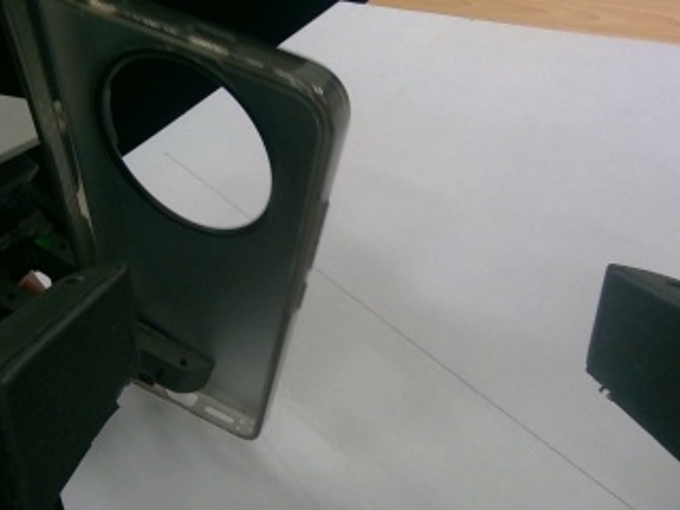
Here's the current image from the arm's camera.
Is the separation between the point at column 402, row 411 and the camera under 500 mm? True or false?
True

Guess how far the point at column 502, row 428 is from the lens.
214 mm

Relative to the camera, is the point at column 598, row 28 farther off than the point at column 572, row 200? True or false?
True

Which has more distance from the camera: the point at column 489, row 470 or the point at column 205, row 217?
The point at column 205, row 217

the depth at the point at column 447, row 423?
222 mm

